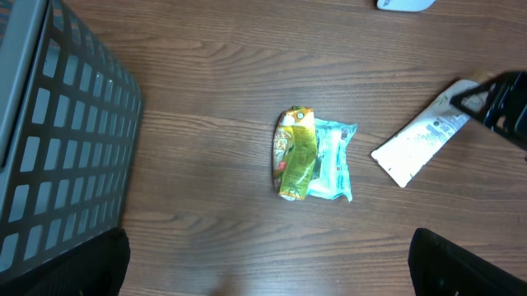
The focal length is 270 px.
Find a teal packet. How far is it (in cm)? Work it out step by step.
Location: (330, 184)
Edges: (329, 198), (337, 122)
Apparent span = √((337 - 329)² + (198 - 122)²) = 76 px
Actual span ≈ 11.8 cm
Distance from the camera = focal length · actual span / apparent span = 270 · 11.8 / 76 = 41.9 cm
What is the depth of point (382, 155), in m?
0.43
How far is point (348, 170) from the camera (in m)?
0.44
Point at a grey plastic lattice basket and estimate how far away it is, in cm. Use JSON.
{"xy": [72, 104], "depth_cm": 23.1}
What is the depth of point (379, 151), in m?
0.43
